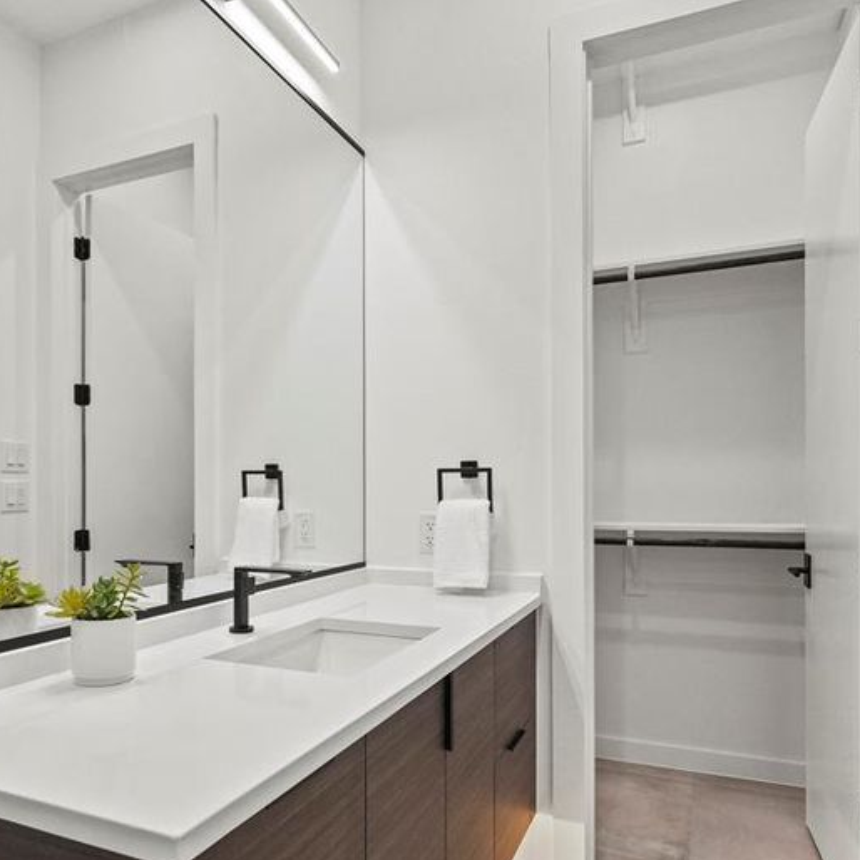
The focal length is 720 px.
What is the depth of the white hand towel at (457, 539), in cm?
195.9
